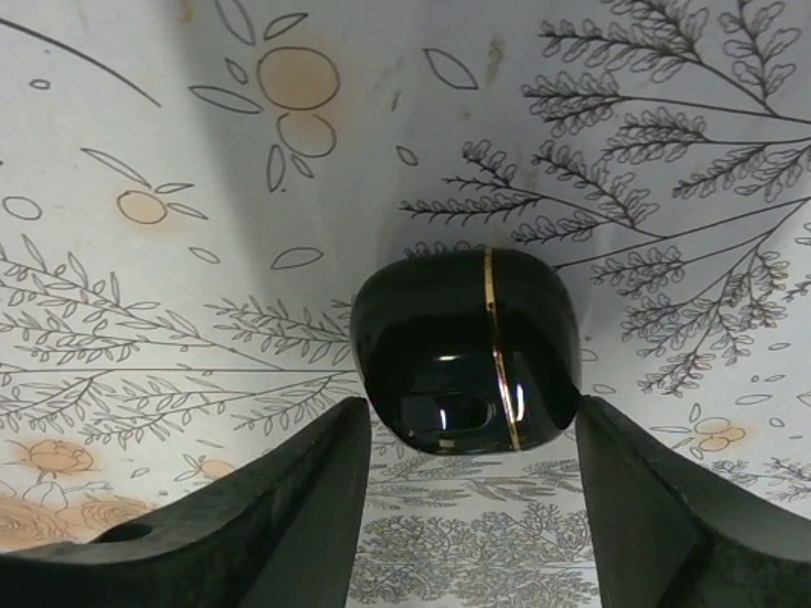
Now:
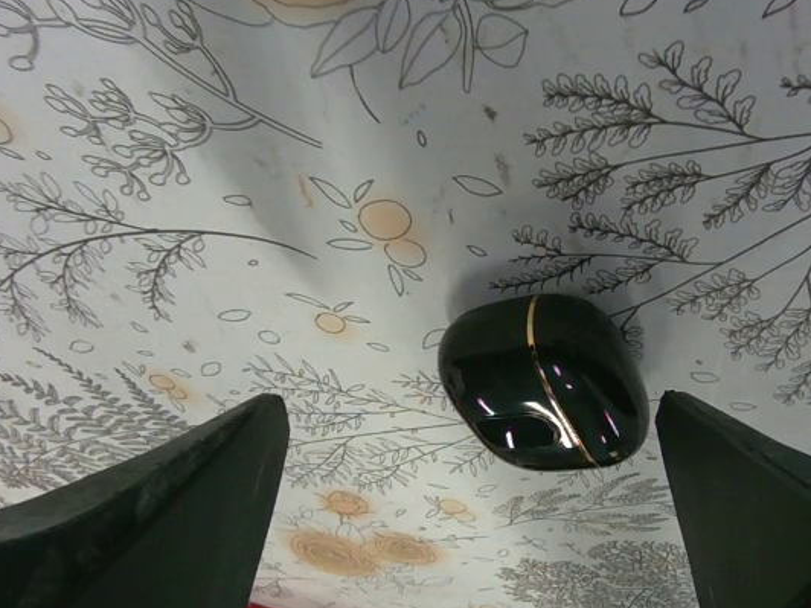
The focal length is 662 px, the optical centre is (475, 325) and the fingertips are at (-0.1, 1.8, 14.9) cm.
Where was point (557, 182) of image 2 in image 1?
[549, 96]
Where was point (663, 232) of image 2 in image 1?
[630, 189]
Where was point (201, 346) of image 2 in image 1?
out of view
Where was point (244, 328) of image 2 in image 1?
out of view
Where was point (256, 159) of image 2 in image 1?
out of view
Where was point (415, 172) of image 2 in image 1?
[375, 24]
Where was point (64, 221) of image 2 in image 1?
out of view
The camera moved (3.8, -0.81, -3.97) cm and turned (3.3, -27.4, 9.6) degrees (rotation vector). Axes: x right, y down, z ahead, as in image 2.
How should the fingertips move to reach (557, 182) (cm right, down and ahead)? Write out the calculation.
In image 1: (549, 96)
Lens distortion: small
Without the rotation = (549, 96) rotated by (-3.3, 27.4, -9.6) degrees = (863, 63)
Parallax in x = 863 - 557 = 306 px
Pixels from centre = 863 - 475 = 388 px
Depth = (focal length * move right - pixels from centre * move ahead) / parallax = (662 * 3.8 - 388 * (-3.97)) / 306 = (2515.6 - (-1540.36)) / 306 = 4055.96 / 306 = 13.3 cm
Right of the camera = (x - centre x) * depth / focal length = (557 - 475) * 13.3 / 662 = 1.6 cm
Down from the camera = (y - centre y) * depth / focal length = (182 - 325) * 13.3 / 662 = -2.9 cm
Offset = (right, down, depth) - fingertips = (1.6, -2.9, 13.3) - (-0.1, 1.8, 14.9) = (1.7, -4.7, -1.6) cm
Between the fingers? no
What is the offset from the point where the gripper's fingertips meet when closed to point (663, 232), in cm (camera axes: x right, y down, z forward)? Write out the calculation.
In image 1: (630, 189)
Lens distortion: small
Without the rotation = (630, 189) rotated by (-3.3, 27.4, -9.6) degrees = (1002, 137)
Parallax in x = 1002 - 663 = 339 px
Pixels from centre = 1002 - 475 = 527 px
Depth = (focal length * move right - pixels from centre * move ahead) / parallax = (662 * 3.8 - 527 * (-3.97)) / 339 = (2515.6 - (-2092.19)) / 339 = 4607.79 / 339 = 13.6 cm
Right of the camera = (x - centre x) * depth / focal length = (663 - 475) * 13.6 / 662 = 3.9 cm
Down from the camera = (y - centre y) * depth / focal length = (232 - 325) * 13.6 / 662 = -1.9 cm
Offset = (right, down, depth) - fingertips = (3.9, -1.9, 13.6) - (-0.1, 1.8, 14.9) = (4.0, -3.7, -1.3) cm
Between the fingers? no
